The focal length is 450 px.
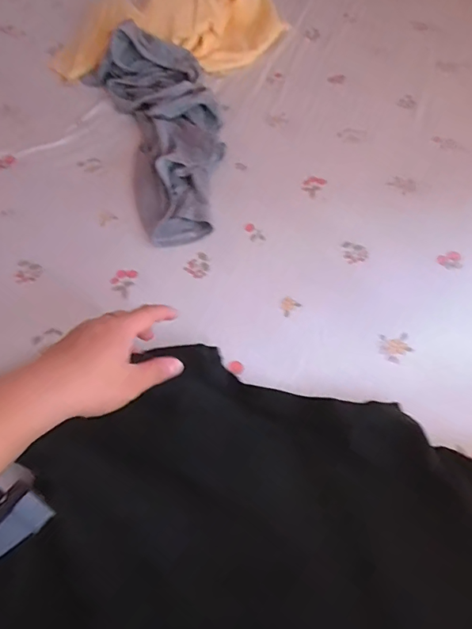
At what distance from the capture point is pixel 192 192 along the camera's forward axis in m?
0.574

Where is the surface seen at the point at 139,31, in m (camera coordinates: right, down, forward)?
(-0.140, -0.411, 0.653)

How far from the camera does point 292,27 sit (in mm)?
765

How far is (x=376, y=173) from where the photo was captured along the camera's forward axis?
599 millimetres

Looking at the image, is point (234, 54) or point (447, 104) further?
point (234, 54)

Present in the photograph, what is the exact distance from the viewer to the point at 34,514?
0.991ft

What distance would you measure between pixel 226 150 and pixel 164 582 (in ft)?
1.687

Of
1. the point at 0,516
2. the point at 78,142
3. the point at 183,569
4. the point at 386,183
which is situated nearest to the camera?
the point at 0,516

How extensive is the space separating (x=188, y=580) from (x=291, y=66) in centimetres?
73.0

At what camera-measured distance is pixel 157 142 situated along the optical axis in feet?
2.000

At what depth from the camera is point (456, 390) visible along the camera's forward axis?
43.6cm

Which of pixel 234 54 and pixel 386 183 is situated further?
pixel 234 54

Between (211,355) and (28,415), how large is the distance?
0.601ft

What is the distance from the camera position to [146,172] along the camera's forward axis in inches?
23.23

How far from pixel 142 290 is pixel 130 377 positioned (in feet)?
0.543

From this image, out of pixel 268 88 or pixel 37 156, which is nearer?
pixel 37 156

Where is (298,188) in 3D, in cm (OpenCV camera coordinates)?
(8.2, -16.6, 59.3)

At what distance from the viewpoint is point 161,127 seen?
618 mm

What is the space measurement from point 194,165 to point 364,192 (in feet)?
0.734

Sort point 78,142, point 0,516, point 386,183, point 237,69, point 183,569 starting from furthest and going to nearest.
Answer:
point 237,69 > point 78,142 > point 386,183 > point 183,569 > point 0,516

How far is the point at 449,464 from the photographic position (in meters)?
0.372

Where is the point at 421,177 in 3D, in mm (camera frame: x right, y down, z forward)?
(243, -180, 589)

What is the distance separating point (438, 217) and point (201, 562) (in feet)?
1.509
